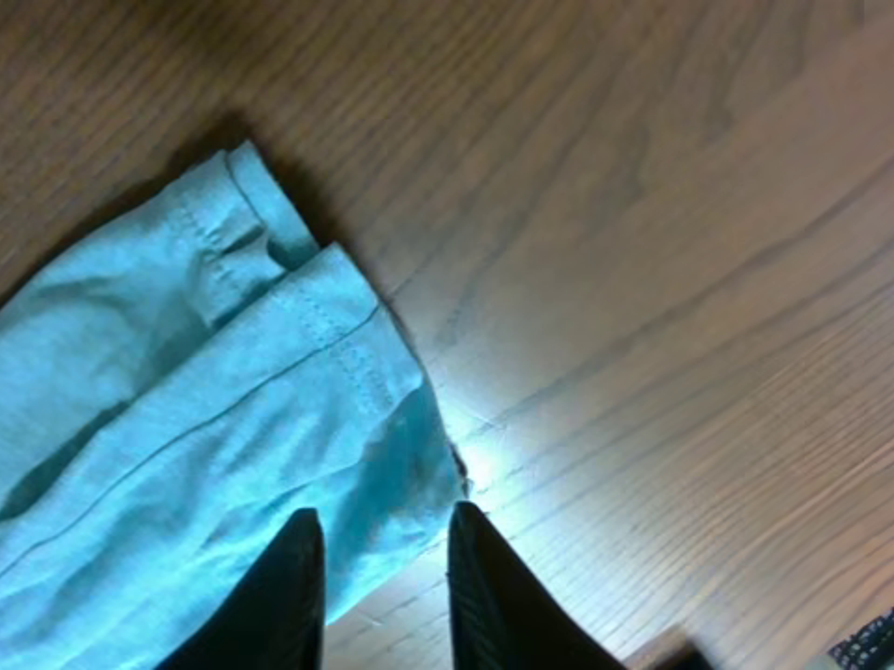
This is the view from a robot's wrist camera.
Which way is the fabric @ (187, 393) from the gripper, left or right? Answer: left
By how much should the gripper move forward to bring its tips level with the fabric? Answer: 3.4 in
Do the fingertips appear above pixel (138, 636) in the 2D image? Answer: yes
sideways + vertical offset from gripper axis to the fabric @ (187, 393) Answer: left: 2.3 in / down: 0.9 in
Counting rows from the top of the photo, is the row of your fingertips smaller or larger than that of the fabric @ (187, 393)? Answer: larger
